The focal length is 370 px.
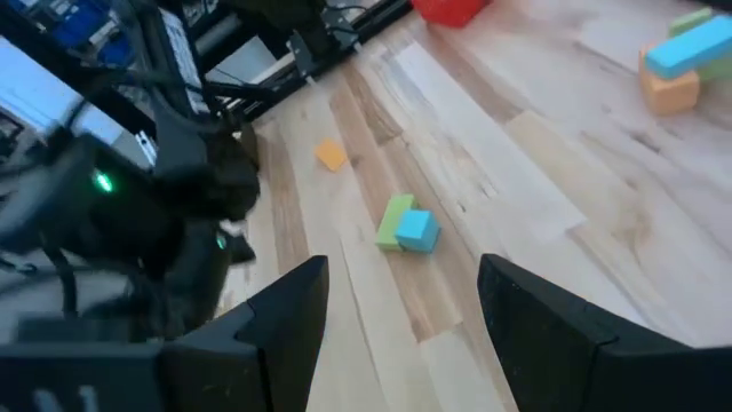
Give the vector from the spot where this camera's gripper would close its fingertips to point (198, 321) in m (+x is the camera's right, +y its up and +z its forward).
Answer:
(-0.120, -0.053, 0.125)

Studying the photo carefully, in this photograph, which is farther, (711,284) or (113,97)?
(113,97)

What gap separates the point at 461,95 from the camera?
0.474m

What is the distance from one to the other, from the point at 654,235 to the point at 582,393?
27.9 cm

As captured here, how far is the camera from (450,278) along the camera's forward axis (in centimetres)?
34.0

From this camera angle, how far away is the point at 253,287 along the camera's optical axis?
1.521 feet

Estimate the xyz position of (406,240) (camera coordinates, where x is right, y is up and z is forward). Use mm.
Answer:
(34, -31, 359)

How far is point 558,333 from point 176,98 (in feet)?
1.053

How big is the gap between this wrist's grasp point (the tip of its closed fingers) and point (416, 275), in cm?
25.6

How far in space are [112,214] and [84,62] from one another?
546 mm

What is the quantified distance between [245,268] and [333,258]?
0.142 meters

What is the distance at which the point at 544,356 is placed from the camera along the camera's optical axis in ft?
0.243

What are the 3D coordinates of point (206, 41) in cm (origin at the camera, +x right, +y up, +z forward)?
(-45.1, 45.6, 100.9)

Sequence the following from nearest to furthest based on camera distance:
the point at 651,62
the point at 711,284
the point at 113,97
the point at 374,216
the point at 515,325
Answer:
the point at 515,325, the point at 711,284, the point at 651,62, the point at 374,216, the point at 113,97

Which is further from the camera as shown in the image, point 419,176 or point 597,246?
point 419,176

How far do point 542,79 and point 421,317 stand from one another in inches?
11.84

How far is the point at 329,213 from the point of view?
0.471 m

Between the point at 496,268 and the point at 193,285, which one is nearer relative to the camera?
the point at 496,268

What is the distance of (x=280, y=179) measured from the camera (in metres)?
0.571

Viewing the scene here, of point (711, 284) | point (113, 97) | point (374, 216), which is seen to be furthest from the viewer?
point (113, 97)

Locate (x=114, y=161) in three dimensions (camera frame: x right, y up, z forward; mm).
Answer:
(-156, 29, 225)

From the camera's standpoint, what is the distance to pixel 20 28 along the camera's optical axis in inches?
21.02

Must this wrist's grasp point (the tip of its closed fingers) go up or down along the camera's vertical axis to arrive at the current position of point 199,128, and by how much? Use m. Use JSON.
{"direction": "up", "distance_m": 0.082}

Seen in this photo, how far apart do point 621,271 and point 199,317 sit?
0.984 ft

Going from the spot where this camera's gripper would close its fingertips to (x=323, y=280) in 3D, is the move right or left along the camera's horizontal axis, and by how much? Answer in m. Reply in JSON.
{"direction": "left", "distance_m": 0.023}

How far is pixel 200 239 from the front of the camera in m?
0.258

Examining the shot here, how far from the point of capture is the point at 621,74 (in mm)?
374
